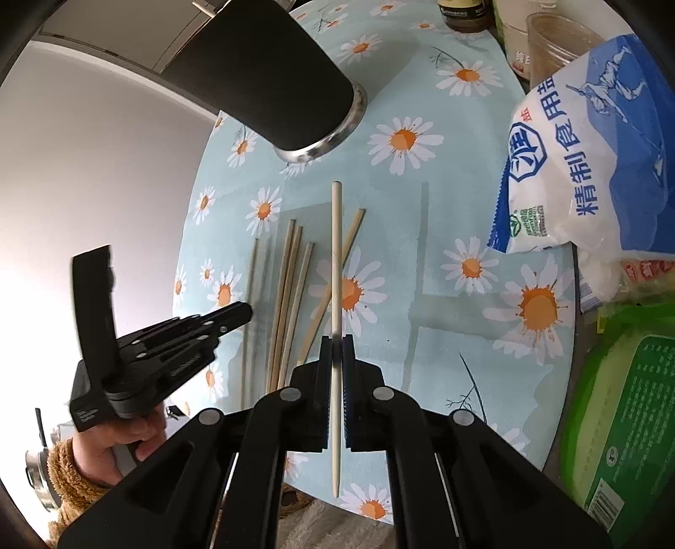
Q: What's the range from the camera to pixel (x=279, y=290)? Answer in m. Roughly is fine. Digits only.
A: 0.22
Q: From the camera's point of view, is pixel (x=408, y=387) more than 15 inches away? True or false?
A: false
